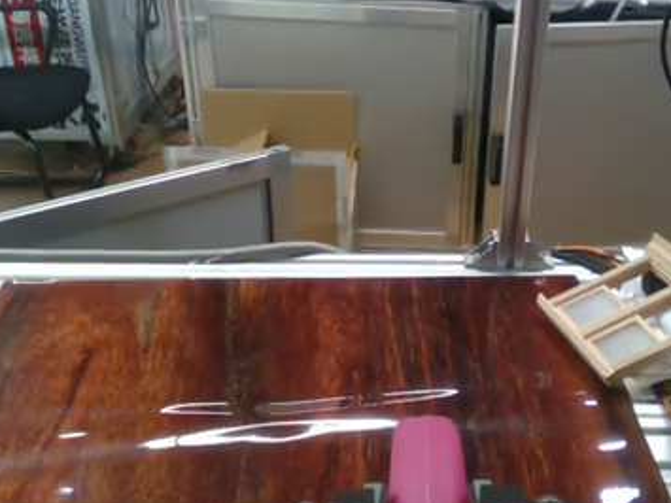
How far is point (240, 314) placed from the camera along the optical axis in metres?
0.865

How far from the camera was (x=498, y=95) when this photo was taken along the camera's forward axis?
2199 millimetres

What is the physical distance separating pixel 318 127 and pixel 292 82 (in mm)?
133

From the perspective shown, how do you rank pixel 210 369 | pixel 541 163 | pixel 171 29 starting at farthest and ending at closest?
pixel 171 29 > pixel 541 163 > pixel 210 369

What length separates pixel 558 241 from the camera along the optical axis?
2.326 metres

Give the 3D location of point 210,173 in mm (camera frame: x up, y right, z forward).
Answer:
(115, -181, 1286)

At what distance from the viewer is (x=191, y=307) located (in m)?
0.878

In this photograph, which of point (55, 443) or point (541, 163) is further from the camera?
point (541, 163)

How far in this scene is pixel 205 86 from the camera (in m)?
2.271

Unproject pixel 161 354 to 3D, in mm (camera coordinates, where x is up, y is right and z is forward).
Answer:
(-95, -158, 813)

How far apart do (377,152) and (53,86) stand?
3.591ft

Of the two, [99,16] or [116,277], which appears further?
[99,16]

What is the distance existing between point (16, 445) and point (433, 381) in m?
0.343

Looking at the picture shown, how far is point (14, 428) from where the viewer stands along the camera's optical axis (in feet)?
2.397

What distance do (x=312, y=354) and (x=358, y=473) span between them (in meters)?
0.162

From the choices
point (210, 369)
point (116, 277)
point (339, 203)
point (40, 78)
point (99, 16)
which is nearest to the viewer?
point (210, 369)

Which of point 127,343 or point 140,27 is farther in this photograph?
point 140,27

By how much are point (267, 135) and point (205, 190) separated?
0.989m

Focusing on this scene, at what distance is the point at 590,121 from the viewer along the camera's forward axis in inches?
83.87

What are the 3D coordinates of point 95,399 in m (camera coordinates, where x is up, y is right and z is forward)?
(-0.126, -0.202, 0.758)

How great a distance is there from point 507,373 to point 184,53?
1.672 meters

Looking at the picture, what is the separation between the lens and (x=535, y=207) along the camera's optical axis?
2.276 meters

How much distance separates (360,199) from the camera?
7.887 feet
